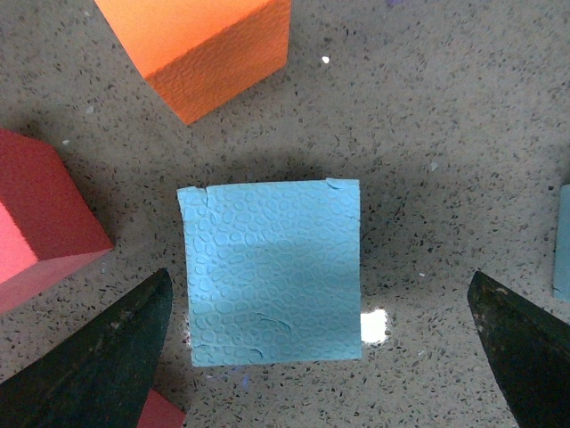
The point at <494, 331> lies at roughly 3.5in from the camera.
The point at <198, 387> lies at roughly 6.9in from the camera.
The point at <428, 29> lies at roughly 7.2in from the camera.
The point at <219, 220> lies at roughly 4.5in from the camera.
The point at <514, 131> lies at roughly 7.3in from the camera.
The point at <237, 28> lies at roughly 4.7in from the camera.
